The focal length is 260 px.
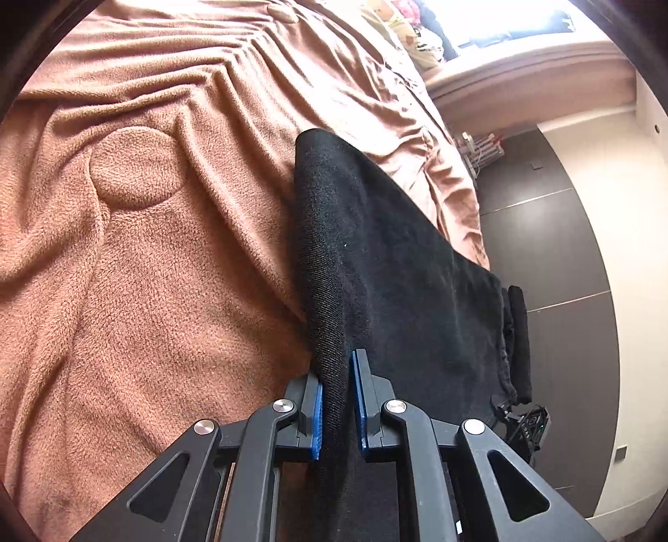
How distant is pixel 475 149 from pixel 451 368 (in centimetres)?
164.0

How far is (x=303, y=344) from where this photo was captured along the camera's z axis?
0.458 ft

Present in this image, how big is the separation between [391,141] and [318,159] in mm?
249

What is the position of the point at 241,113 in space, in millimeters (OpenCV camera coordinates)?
(-62, -118, 135)

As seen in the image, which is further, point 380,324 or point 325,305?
point 380,324

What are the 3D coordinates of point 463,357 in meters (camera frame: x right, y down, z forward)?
(0.152, 0.081, 0.268)

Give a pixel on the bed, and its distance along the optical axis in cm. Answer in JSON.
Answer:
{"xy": [138, 267], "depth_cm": 8.5}

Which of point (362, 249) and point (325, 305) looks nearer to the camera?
point (325, 305)

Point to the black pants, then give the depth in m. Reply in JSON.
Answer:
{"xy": [388, 259], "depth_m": 0.201}

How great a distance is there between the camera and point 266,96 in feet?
0.525

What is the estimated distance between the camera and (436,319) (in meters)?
0.239

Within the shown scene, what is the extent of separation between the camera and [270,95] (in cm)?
16.6

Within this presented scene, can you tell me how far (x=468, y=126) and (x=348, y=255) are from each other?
5.883ft

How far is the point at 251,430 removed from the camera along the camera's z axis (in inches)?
2.64

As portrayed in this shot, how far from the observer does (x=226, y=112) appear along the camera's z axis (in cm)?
13.1

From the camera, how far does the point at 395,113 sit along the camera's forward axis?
0.360m

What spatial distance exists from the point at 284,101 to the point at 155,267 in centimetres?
18.0

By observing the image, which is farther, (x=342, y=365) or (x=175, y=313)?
(x=342, y=365)

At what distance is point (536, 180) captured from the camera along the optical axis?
1194 mm
